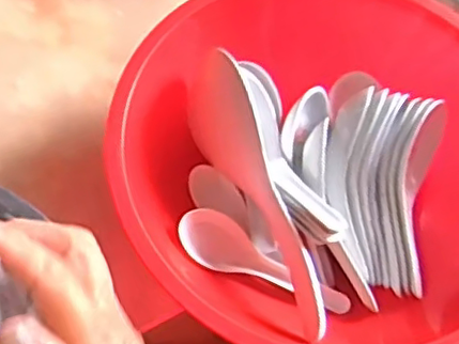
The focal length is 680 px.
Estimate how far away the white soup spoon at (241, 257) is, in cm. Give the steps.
Edges: (187, 213), (339, 314)
Real span parallel to the image plane ≈ 11.2 cm
Span in the image = sqrt((339 - 187)^2 + (314 - 213)^2) = 182 px
Depth = focal length * real span / span in the image = 680 * 11.2 / 182 = 41.8 cm
